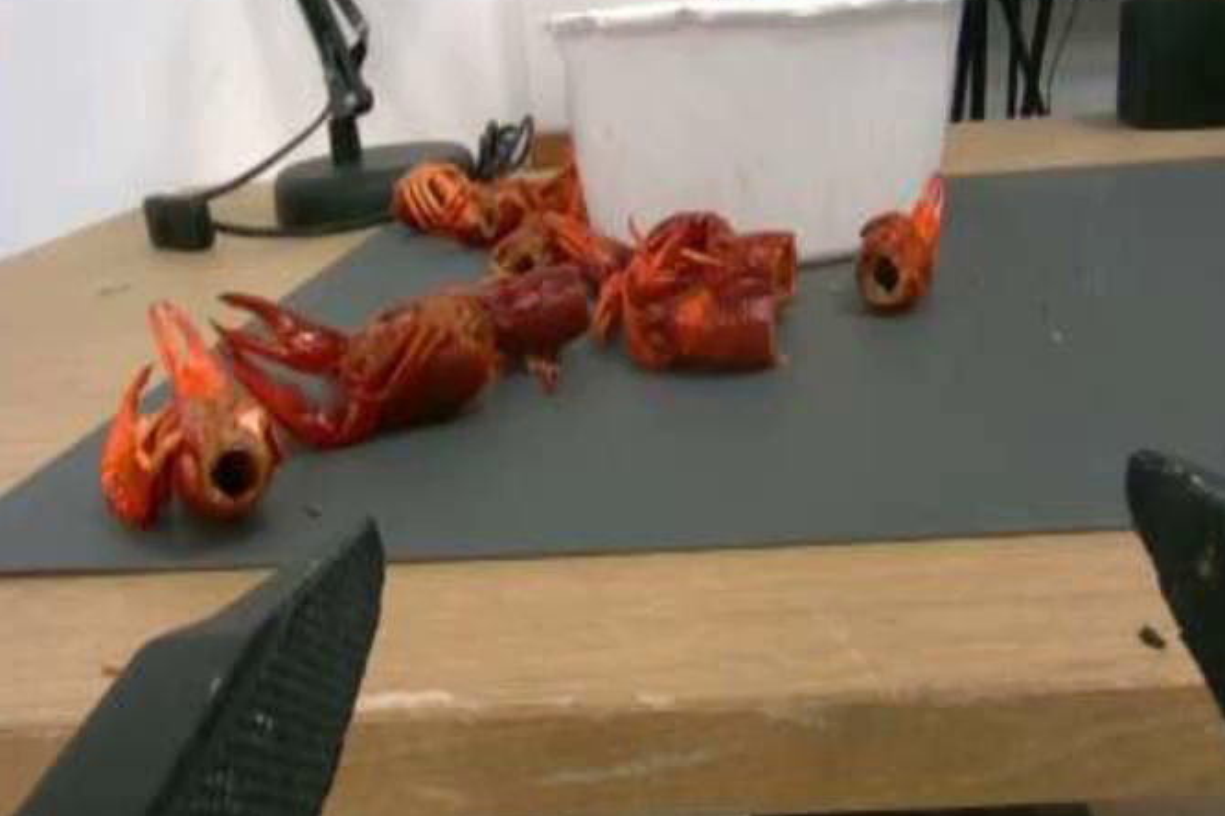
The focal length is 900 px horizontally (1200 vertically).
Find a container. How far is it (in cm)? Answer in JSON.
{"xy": [769, 109], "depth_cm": 38.8}
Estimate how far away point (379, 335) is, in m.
0.295
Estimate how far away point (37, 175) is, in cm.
84.3
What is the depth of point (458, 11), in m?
0.789
